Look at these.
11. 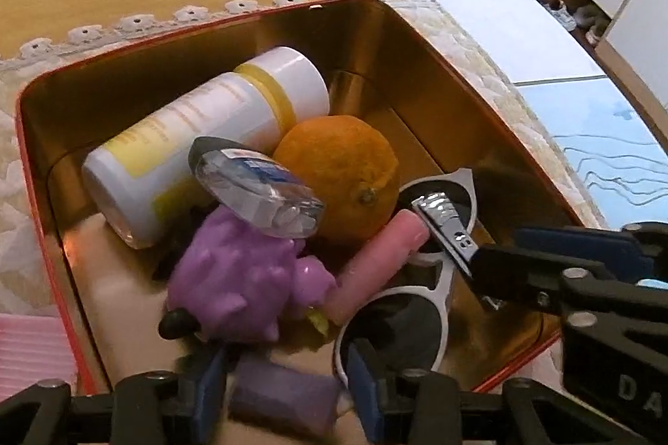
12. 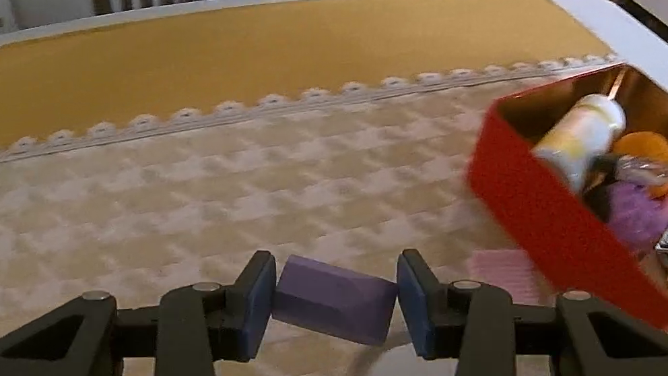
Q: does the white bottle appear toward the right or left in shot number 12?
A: right
